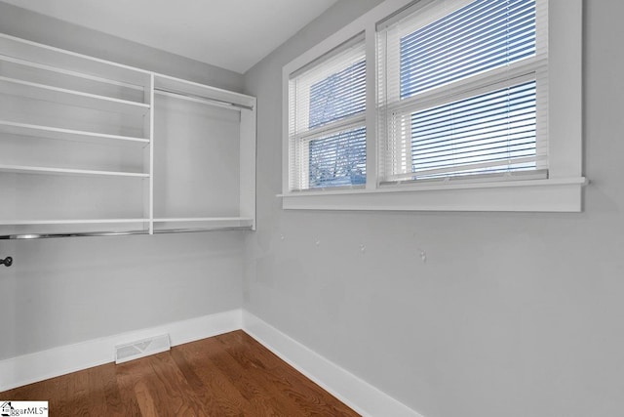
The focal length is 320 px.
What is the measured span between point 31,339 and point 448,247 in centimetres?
269

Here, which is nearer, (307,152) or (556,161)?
(556,161)

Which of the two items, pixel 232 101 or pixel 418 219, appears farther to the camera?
pixel 232 101

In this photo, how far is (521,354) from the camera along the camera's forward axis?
119 cm

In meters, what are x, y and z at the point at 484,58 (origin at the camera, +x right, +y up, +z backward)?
(0.72, 0.63, -1.33)

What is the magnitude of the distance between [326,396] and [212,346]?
115 centimetres

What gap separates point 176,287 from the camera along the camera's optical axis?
272cm

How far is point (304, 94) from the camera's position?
2.34 m

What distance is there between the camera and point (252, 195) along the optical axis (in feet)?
9.29

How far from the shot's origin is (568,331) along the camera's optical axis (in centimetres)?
107

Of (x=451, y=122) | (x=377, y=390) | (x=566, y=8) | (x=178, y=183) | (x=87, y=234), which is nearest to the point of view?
(x=566, y=8)

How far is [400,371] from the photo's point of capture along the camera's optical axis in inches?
63.3

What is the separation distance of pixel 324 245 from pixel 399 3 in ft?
4.63

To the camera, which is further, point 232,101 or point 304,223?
point 232,101

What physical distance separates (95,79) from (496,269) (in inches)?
103

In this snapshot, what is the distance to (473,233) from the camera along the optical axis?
133 cm

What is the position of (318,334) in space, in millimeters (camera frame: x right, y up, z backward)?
(43, -848, -2131)

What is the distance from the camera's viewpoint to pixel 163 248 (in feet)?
8.72

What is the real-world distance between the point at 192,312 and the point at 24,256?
1.25 meters

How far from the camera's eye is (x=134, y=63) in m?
2.53

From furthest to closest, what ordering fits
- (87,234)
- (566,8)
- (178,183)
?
1. (178,183)
2. (87,234)
3. (566,8)

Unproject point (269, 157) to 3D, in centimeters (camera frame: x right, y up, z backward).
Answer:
(-35, 42, -263)

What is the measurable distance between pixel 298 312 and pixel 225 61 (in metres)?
2.25
